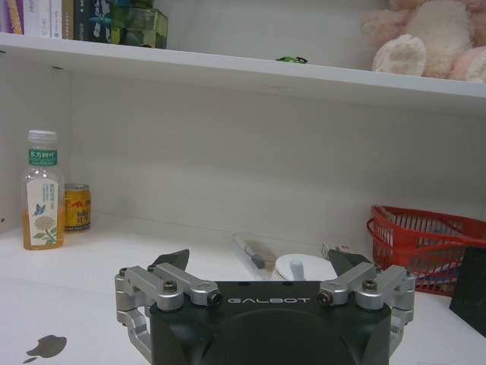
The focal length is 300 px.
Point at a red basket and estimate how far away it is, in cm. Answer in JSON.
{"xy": [427, 242], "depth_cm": 49.9}
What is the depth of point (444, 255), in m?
0.498
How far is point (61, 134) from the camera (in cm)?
68.4
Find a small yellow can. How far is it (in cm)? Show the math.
Position in the image: (78, 195)
Opposite edges: (77, 231), (78, 184)
Size in the image = √((78 - 77)² + (231 - 184)²) = 47 px
Physical size ≈ 9.4 cm
Depth = focal length × physical size / size in the image = 300 × 9.4 / 47 = 60.0 cm
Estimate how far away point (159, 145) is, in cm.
69.4
